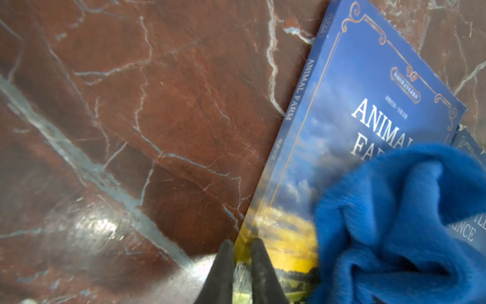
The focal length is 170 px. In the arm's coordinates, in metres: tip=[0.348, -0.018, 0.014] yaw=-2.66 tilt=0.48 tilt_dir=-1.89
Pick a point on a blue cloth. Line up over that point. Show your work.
Blue cloth: at (372, 263)
Going straight down, the gripper lands at: (242, 246)
Gap right in the picture ≈ 0.069 m
Gap up in the picture ≈ -0.009 m
Picture right, in the arm's axes = (cos(yaw), sin(yaw)) = (cos(-2.66), sin(-2.66)) = (-0.886, -0.463)
Picture up, in the arm's axes = (-sin(yaw), cos(yaw)) = (0.463, -0.886)
Move = gap right · picture right + gap up · picture up = 0.069 · (-0.886, -0.463) + (-0.009) · (0.463, -0.886) = (-0.065, -0.024) m
Target = tip + move = (0.348, -0.018) + (-0.065, -0.024) = (0.283, -0.042) m
Distance to move = √((-0.065)² + (-0.024)²) = 0.069 m
Lined up before the move (within 0.02 m)? 0.069 ≥ 0.02, so no
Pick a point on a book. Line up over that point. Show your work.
Book: at (372, 102)
Going straight down, the gripper lands at: (242, 246)
Gap right in the picture ≈ 0.092 m
Gap up in the picture ≈ 0.076 m
Picture right, in the arm's axes = (cos(yaw), sin(yaw)) = (cos(-2.66), sin(-2.66)) = (-0.886, -0.463)
Picture up, in the arm's axes = (-sin(yaw), cos(yaw)) = (0.463, -0.886)
Move = gap right · picture right + gap up · picture up = 0.092 · (-0.886, -0.463) + 0.076 · (0.463, -0.886) = (-0.046, -0.110) m
Target = tip + move = (0.348, -0.018) + (-0.046, -0.110) = (0.302, -0.128) m
Distance to move = √((-0.046)² + (-0.110)²) = 0.119 m
Lined up before the move (within 0.02 m)? 0.119 ≥ 0.02, so no
